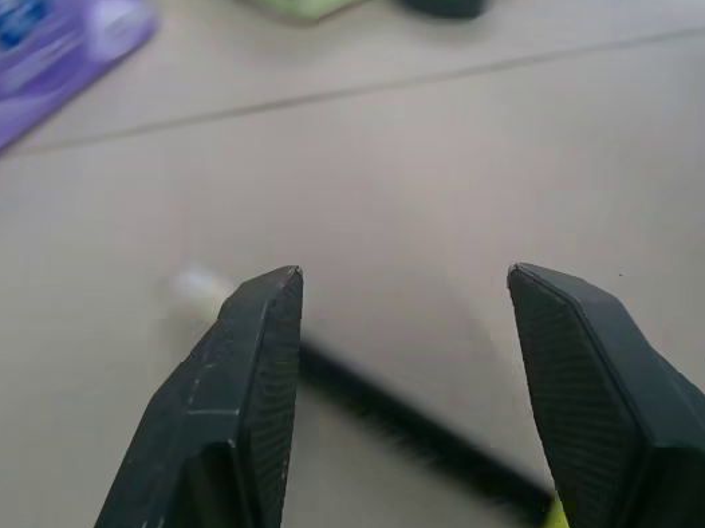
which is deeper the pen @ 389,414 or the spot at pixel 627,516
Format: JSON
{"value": "pen @ 389,414"}
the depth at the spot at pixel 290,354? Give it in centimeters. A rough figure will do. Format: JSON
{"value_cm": 8}
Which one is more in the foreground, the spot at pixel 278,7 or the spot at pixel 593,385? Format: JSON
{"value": "spot at pixel 593,385"}
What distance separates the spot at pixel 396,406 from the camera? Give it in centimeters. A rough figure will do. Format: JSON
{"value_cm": 13}
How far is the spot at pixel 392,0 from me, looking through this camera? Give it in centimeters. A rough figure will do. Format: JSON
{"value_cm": 26}
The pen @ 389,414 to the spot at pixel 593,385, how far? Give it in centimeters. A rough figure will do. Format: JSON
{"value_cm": 7}
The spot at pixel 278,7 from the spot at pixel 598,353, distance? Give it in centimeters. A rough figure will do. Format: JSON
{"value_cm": 22}
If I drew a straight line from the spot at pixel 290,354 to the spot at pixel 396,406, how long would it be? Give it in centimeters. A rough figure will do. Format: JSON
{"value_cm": 5}
